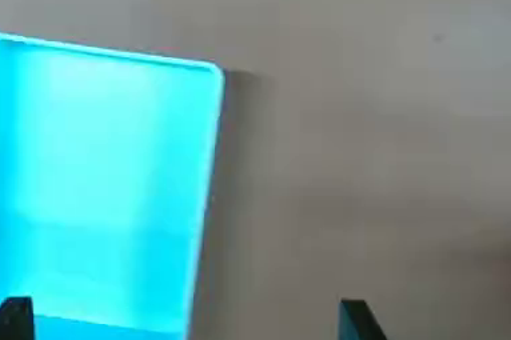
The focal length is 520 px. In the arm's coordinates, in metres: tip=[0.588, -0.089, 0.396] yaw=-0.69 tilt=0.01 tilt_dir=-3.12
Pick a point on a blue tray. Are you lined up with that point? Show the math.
Blue tray: pixel (71, 186)
Going straight down, the gripper lands at: (218, 137)
Gap right in the picture ≈ -0.161 m
Gap up in the picture ≈ -0.054 m
Picture right, in the arm's axes = (cos(yaw), sin(yaw)) = (cos(-0.69), sin(-0.69)) = (0.771, -0.637)
Picture up, in the arm's axes = (-sin(yaw), cos(yaw)) = (0.637, 0.771)
Move = gap right × picture right + gap up × picture up = -0.161 × (0.771, -0.637) + (-0.054) × (0.637, 0.771) = (-0.159, 0.061) m
Target = tip + move = (0.588, -0.089) + (-0.159, 0.061) = (0.429, -0.028) m
Length of the move = √((-0.159)² + 0.061²) = 0.170 m
Lined up (within 0.02 m)? 0.170 ≥ 0.02, so no
